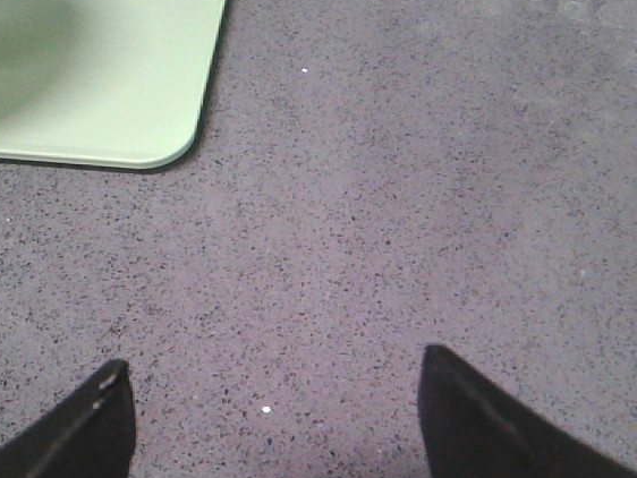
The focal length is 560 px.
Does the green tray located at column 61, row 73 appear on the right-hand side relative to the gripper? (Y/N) N
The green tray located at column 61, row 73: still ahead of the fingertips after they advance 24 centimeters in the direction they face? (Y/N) Y
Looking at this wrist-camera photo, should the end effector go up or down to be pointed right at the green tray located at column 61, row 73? up
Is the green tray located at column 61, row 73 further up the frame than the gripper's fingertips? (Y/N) Y
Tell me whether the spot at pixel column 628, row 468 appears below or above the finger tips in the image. below
